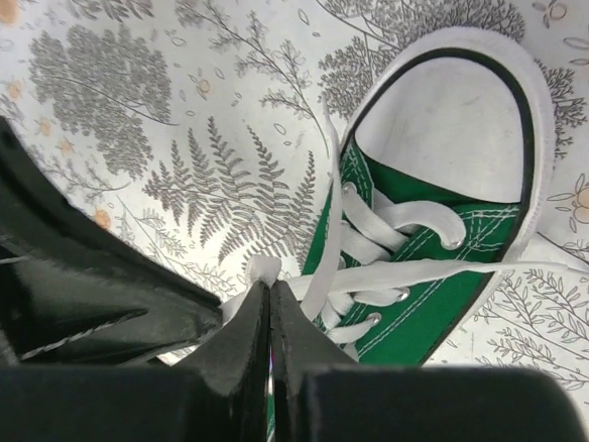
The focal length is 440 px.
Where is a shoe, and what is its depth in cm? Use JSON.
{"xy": [440, 183], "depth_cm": 17.3}
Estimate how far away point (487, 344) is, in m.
0.228
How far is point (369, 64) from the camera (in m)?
0.214
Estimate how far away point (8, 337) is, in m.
0.152
